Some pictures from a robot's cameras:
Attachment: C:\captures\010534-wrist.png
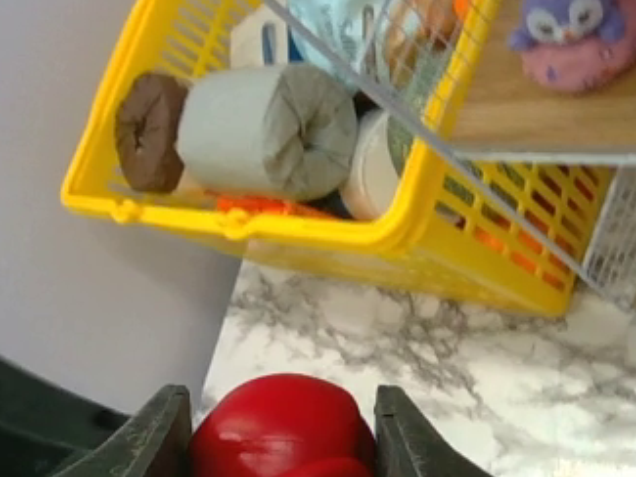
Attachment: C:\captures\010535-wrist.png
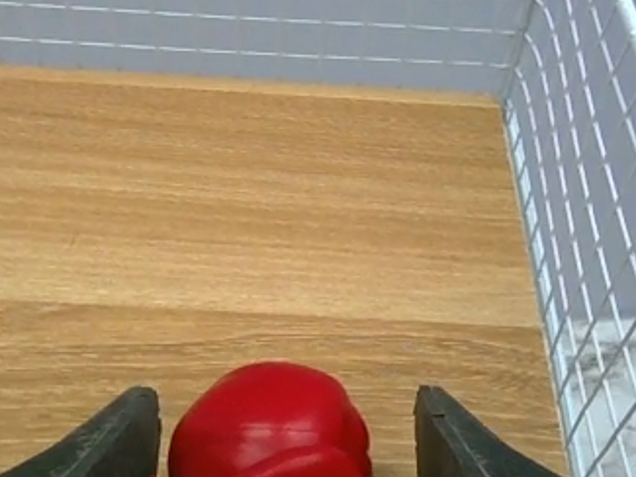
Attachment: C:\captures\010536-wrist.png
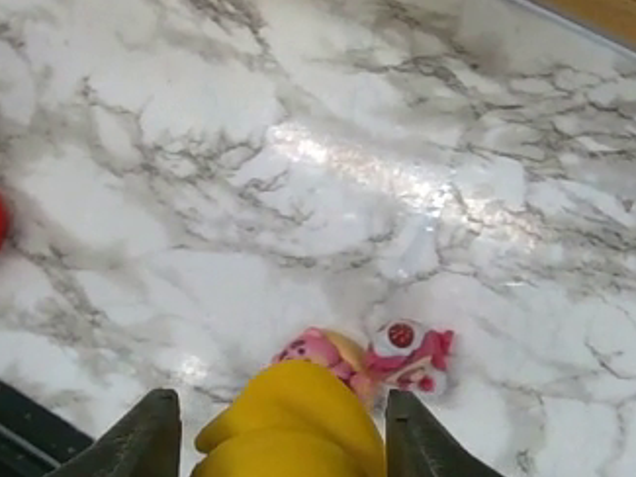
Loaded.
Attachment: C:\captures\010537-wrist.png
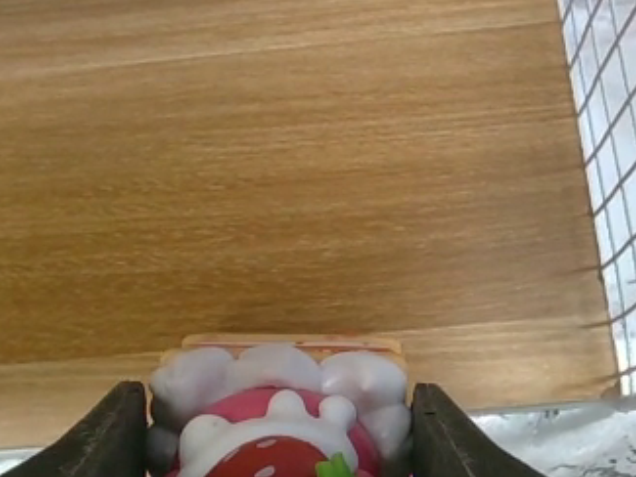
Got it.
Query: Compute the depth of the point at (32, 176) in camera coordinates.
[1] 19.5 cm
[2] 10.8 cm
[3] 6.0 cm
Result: 1
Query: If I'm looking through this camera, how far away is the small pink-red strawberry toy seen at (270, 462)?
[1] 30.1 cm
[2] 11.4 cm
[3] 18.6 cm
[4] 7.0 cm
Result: 2
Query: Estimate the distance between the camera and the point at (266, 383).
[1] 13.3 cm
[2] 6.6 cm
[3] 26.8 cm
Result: 1
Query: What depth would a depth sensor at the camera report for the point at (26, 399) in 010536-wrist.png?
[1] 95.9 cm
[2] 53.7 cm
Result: 2
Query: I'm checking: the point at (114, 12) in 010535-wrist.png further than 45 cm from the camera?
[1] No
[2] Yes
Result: 1
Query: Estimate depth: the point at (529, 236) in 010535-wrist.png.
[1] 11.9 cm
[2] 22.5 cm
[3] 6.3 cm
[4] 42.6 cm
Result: 2
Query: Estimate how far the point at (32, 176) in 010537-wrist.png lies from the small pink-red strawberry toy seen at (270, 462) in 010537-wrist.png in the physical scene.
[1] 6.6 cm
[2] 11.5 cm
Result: 2
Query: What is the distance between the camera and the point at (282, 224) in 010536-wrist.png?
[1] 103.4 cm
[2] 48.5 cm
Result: 2
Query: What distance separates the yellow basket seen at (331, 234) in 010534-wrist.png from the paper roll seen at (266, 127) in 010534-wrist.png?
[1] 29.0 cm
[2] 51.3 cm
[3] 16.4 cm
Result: 3
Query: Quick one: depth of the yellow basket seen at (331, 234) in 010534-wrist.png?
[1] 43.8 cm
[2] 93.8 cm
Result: 1
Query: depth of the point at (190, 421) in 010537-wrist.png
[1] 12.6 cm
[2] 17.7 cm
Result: 1
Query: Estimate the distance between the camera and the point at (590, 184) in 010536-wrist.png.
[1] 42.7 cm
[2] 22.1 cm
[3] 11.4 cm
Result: 1
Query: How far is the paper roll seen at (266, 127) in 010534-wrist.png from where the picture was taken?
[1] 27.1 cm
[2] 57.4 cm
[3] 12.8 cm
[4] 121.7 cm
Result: 2
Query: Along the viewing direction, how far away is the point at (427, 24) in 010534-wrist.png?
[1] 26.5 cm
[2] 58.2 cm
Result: 2
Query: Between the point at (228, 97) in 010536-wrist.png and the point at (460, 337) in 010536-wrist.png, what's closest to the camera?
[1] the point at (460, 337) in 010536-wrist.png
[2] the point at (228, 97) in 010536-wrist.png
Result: 1
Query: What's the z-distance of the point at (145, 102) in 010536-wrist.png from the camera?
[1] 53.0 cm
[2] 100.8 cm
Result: 1
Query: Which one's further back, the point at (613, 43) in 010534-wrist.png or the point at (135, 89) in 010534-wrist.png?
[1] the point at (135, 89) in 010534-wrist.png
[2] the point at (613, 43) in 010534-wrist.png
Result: 1
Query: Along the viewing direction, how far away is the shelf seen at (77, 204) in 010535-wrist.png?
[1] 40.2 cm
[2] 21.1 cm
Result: 2
